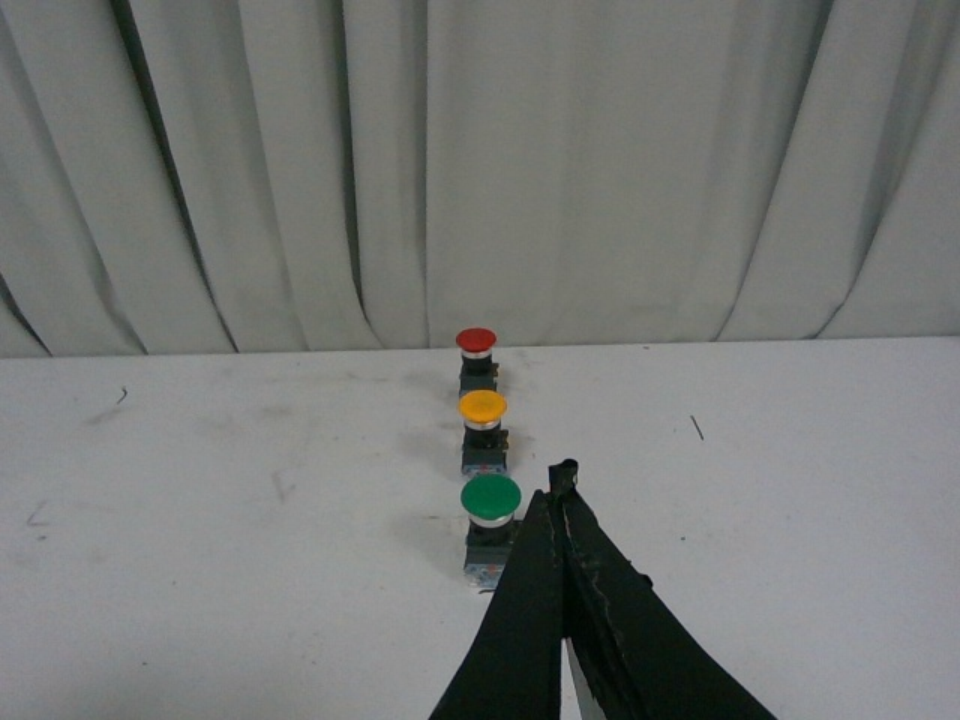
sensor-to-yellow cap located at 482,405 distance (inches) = 18.2
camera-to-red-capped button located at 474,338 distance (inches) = 22.1
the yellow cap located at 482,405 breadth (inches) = 1.4
